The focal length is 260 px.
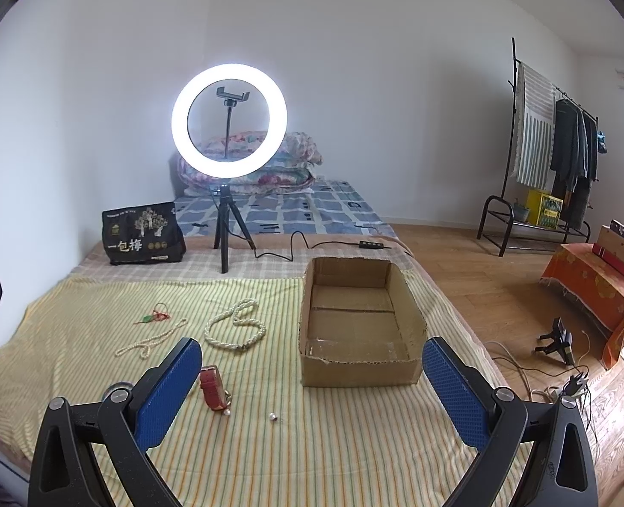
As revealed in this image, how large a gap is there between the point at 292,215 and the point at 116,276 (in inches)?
26.71

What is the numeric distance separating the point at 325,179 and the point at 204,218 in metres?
1.063

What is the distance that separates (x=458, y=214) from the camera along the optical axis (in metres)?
1.950

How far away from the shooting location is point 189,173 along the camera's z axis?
120.6cm

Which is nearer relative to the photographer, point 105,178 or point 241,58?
point 105,178

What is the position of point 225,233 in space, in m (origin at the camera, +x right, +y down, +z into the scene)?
(-0.203, -0.047, 0.592)

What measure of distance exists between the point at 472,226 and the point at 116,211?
2407mm

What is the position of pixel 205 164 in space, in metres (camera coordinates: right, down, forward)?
(-0.239, -0.202, 0.536)

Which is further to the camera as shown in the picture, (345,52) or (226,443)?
(345,52)

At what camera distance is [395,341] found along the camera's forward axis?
0.389 metres

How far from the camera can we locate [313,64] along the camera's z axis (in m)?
1.440

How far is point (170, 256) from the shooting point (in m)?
0.604

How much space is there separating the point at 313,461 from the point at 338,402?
8.7 cm

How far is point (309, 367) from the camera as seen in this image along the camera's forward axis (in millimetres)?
296

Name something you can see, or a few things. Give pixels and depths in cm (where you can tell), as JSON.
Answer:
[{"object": "clothes rack", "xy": [548, 149]}, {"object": "orange-covered stand", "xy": [600, 286]}, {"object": "empty cardboard box", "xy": [358, 325], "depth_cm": 42.5}, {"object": "watch", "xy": [213, 387], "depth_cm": 25.4}]

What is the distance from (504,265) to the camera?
4.573ft

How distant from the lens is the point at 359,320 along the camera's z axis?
438 millimetres

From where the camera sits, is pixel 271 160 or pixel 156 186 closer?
pixel 156 186
